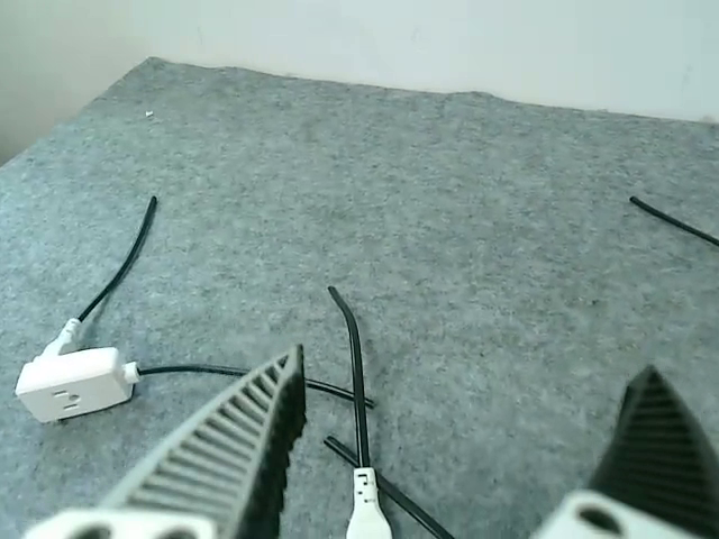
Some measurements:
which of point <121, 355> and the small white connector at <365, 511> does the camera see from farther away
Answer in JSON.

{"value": "point <121, 355>"}

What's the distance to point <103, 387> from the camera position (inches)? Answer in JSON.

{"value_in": 10.5}

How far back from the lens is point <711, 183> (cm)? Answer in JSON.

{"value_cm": 35.6}

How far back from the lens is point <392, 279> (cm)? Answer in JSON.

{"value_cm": 32.3}

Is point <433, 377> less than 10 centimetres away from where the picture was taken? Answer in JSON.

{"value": false}

